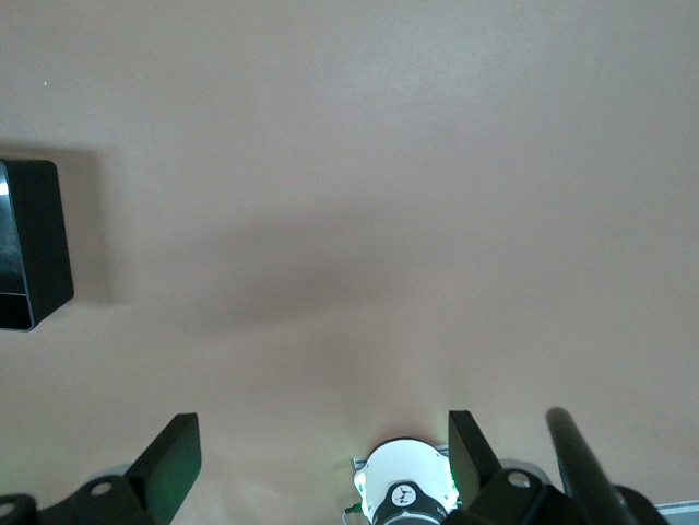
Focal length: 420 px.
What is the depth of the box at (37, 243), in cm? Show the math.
True size ~ 23.4 cm
Edges: (37, 160), (37, 325)
Size in pixels = 325 - 160 = 165 px
Distance from the camera = focal length * true size / size in pixels = 420 * 23.4 / 165 = 59.6 cm
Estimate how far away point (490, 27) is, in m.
0.54
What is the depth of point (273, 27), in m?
0.56
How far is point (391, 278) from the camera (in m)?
0.65
